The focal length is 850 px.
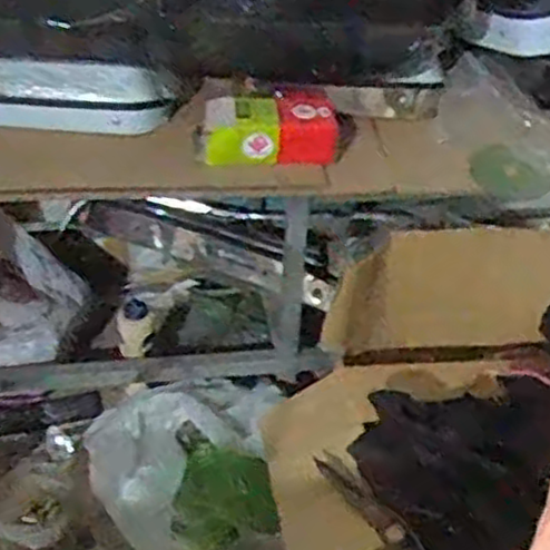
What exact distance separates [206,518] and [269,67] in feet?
2.168

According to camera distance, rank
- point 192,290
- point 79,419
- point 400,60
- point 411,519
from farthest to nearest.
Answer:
point 192,290 → point 79,419 → point 400,60 → point 411,519

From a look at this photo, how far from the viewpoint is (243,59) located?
1072 mm

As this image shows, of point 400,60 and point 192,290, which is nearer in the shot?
point 400,60

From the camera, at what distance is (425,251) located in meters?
1.301

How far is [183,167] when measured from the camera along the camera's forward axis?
3.346 feet

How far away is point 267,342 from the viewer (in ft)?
5.220

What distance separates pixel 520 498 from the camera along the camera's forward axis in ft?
3.276

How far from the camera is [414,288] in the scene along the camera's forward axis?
1.321 m

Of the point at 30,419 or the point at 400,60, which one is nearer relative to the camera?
the point at 400,60

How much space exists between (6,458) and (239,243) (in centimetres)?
59.6

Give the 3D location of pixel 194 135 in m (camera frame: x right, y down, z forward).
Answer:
(-0.101, -0.175, 1.058)

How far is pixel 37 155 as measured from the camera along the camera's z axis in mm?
1022

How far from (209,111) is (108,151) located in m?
0.137

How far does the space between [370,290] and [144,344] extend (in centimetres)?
45.8

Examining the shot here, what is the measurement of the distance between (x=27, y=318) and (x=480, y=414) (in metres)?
0.784

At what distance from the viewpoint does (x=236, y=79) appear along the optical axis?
1.086 meters

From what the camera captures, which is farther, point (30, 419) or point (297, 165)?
point (30, 419)

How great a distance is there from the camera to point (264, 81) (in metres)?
1.094

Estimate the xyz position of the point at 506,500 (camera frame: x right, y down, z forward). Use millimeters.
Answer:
(270, 263, 1002)

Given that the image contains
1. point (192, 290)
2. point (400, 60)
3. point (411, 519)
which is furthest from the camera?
point (192, 290)

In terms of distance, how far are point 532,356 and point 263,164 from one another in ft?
1.802

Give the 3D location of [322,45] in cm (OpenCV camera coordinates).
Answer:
(6.1, -29.5, 108.1)
